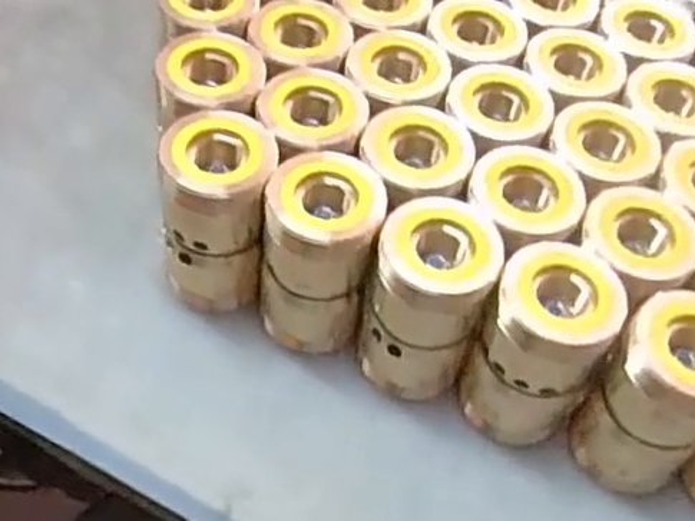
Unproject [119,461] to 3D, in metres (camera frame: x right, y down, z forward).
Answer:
(-0.080, 0.071, 0.310)

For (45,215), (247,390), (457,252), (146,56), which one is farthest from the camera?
(146,56)

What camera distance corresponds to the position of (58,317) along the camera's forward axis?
348mm

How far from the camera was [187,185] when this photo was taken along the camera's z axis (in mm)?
298

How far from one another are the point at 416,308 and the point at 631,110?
0.421 ft

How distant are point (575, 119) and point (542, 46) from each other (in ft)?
0.14

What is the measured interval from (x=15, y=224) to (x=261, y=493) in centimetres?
16.0

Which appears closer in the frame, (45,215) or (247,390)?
(247,390)

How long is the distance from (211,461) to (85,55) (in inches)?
8.61

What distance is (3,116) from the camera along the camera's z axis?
0.40m

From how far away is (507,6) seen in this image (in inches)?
14.83

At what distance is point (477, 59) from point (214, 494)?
19.5 cm

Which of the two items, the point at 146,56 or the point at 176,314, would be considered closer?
the point at 176,314

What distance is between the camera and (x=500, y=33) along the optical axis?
0.36 m

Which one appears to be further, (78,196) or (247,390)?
(78,196)

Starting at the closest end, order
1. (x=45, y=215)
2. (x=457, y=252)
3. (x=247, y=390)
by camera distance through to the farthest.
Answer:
(x=457, y=252), (x=247, y=390), (x=45, y=215)

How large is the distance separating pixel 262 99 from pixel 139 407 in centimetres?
12.3

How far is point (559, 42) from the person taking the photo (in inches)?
14.40

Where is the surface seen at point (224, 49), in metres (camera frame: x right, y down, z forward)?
(-0.047, -0.081, 0.341)

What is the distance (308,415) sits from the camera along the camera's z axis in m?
0.33

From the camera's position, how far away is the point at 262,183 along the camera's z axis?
0.30 meters

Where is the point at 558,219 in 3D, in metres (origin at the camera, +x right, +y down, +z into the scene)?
(0.073, -0.014, 0.306)

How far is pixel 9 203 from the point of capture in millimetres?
376
